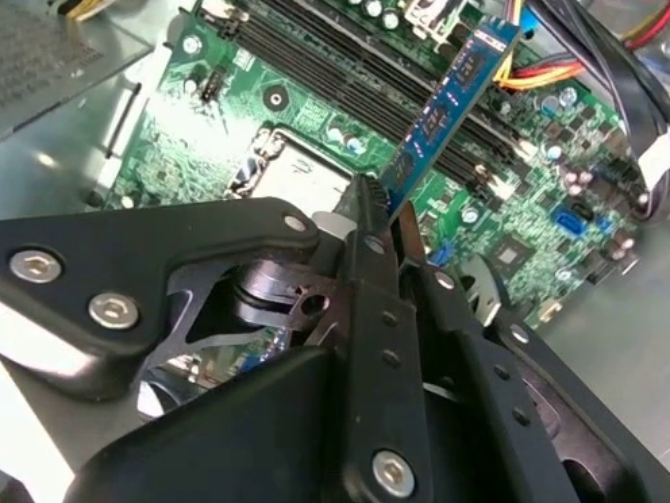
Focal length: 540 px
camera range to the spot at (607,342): 27.0 centimetres
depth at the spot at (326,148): 26.0 centimetres
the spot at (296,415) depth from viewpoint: 7.6 centimetres
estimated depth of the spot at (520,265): 29.2 centimetres
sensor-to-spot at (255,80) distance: 24.5 centimetres
